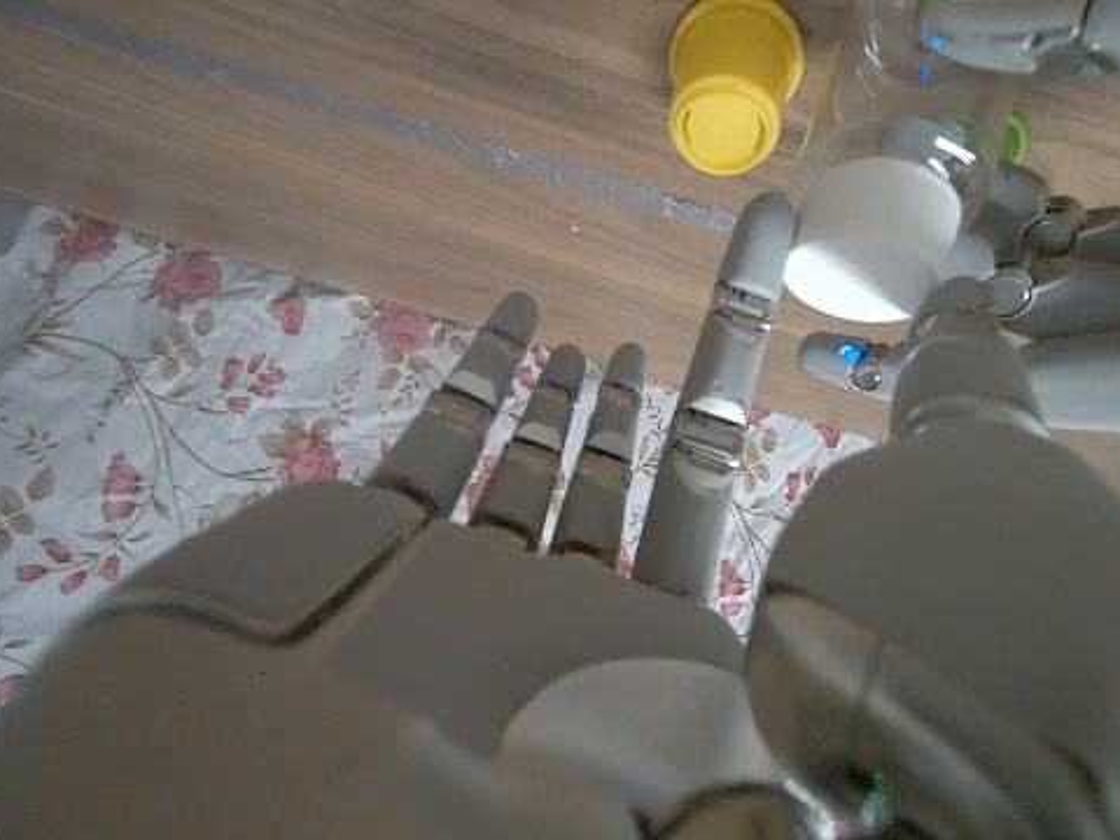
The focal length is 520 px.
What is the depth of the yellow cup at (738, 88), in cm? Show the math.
True size ~ 4.7 cm
Edge pixels: (673, 88), (794, 88)
Size in pixels = 794 - 673 = 121 px
Depth = focal length * true size / size in pixels = 520 * 4.7 / 121 = 20.2 cm
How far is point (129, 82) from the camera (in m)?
0.30
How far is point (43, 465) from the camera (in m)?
0.45
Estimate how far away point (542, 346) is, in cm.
53.2
